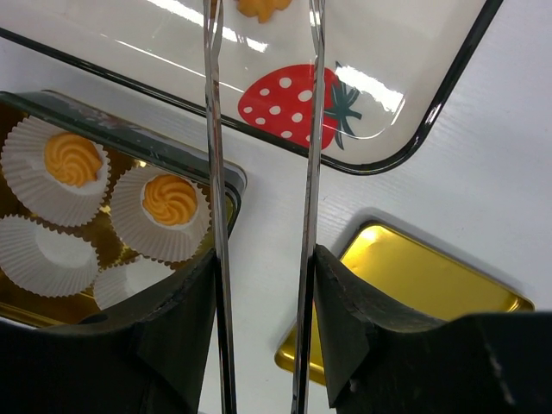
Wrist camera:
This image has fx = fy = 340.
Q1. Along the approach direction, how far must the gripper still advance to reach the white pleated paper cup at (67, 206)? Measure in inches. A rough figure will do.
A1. The along-axis distance from the fingertips to the white pleated paper cup at (67, 206) works out to 4 inches.

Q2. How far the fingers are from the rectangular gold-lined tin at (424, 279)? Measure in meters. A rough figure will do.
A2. Straight-line range from the fingertips to the rectangular gold-lined tin at (424, 279): 0.20 meters.

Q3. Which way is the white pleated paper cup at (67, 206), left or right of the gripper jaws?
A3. Aligning the TCP with the white pleated paper cup at (67, 206) requires a shift to the left.

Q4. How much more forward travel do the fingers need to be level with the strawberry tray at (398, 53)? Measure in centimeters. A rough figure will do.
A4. Looking down the gripper's axis, the fingertips are behind the strawberry tray at (398, 53) by 14 centimeters.

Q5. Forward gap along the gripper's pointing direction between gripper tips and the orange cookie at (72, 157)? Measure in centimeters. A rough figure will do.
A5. Measured along the approach axis, the fingertips are short of the orange cookie at (72, 157) by 11 centimeters.

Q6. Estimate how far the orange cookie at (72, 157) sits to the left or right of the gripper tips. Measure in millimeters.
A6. The sideways correction needed to align the end effector with the orange cookie at (72, 157) is 146 millimeters to the left.

